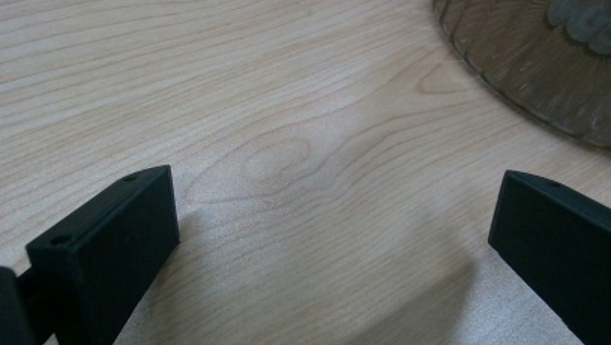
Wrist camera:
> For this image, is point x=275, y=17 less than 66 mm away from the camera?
no
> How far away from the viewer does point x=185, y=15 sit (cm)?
around 14.0 cm
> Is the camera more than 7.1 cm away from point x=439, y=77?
yes
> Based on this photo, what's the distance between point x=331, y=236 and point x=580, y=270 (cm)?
around 5.8 cm
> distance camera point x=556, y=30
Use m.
around 0.104 m
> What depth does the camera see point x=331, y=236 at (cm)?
around 9.9 cm
